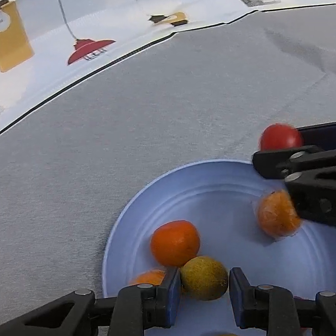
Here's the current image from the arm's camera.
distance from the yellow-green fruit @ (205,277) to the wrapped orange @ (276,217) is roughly 10.3 centimeters
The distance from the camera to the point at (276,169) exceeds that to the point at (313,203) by 6.1 centimeters.
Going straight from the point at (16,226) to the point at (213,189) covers 19.1 centimeters.
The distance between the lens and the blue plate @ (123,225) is 21.8 centimeters.
